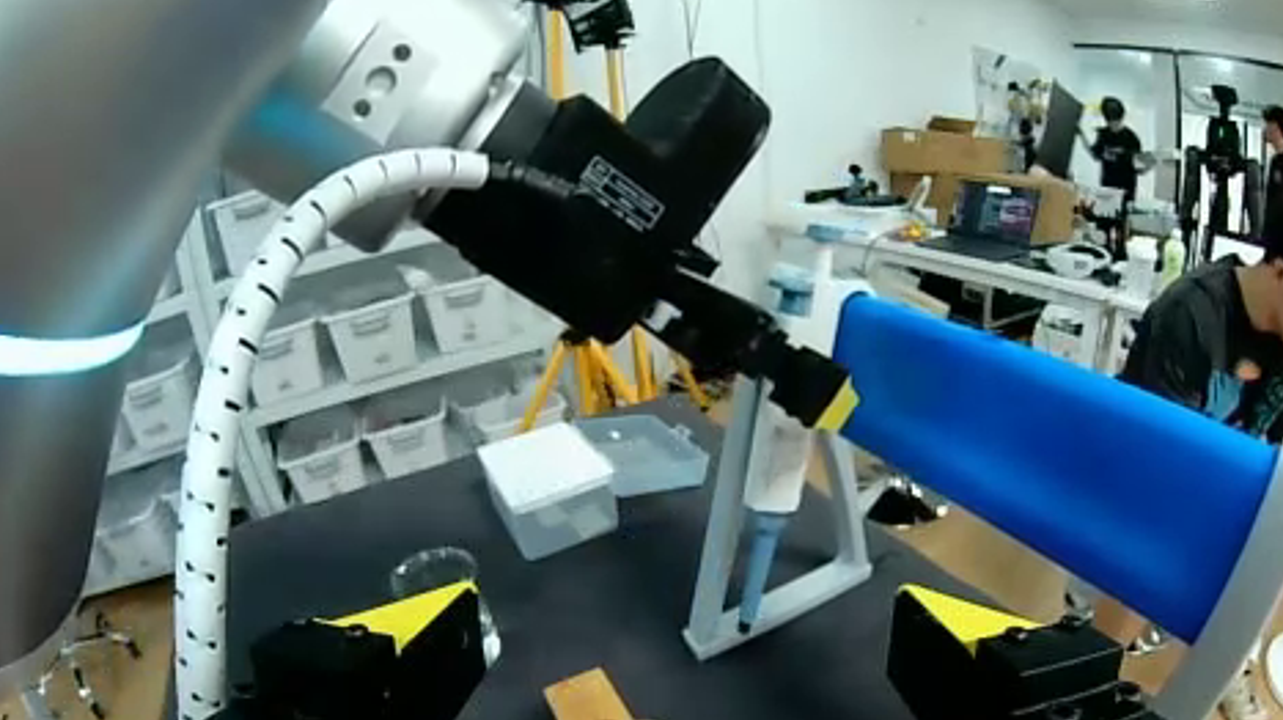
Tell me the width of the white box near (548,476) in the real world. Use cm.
11.6 centimeters

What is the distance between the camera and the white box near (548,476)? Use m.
0.526 meters

